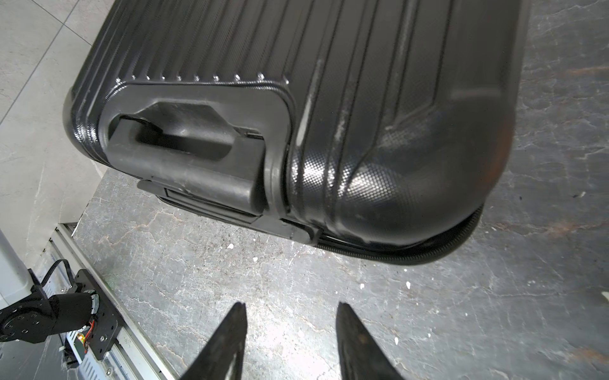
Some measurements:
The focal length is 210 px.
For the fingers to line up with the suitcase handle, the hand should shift 5.6cm to the left.
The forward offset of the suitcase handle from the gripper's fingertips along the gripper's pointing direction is 6.7cm.
